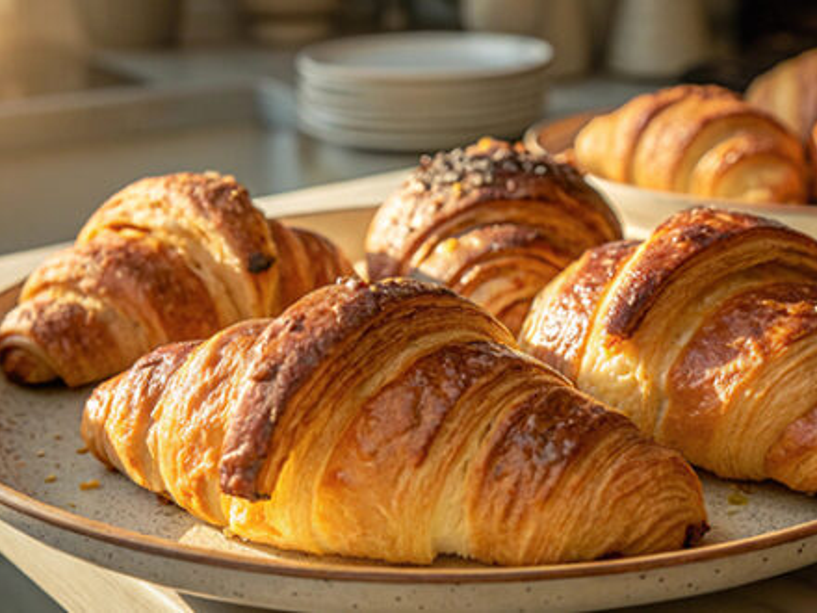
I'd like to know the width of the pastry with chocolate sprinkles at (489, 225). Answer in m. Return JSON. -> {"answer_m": 0.092}
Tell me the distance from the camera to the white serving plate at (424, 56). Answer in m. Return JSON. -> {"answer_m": 1.118}
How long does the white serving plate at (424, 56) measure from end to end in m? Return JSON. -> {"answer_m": 0.153}
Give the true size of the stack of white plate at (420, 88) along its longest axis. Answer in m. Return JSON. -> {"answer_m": 0.138}
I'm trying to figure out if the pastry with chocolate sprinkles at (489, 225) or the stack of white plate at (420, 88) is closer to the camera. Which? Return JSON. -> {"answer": "pastry with chocolate sprinkles"}
